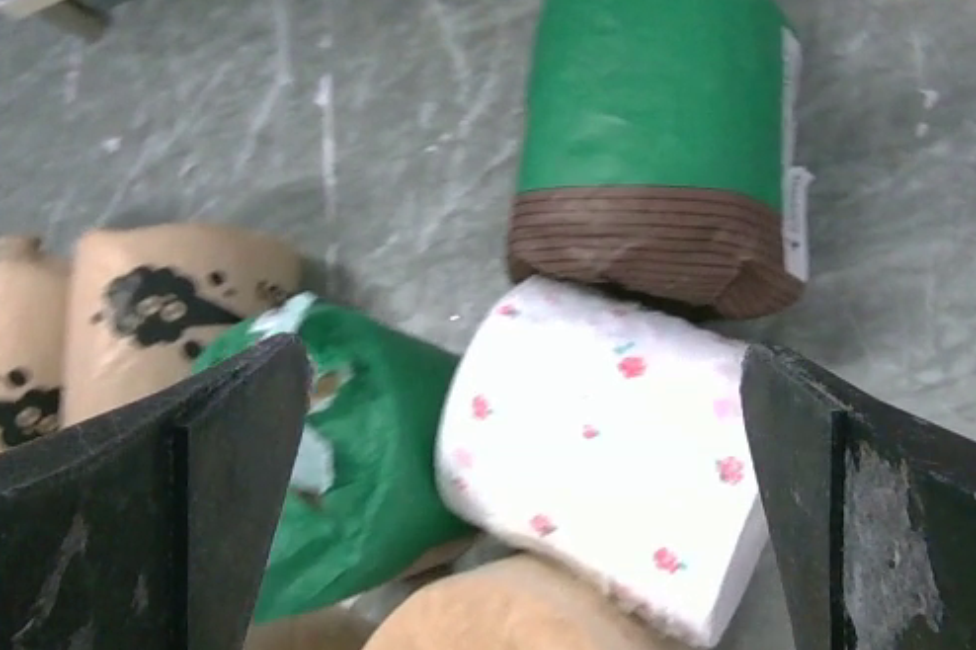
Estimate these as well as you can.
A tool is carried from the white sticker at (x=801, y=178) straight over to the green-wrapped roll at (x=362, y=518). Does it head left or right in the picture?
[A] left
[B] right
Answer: [A] left
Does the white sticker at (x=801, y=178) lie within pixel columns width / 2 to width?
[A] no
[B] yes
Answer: [B] yes
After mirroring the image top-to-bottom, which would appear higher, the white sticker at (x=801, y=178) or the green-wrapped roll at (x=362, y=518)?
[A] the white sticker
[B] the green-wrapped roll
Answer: [B] the green-wrapped roll
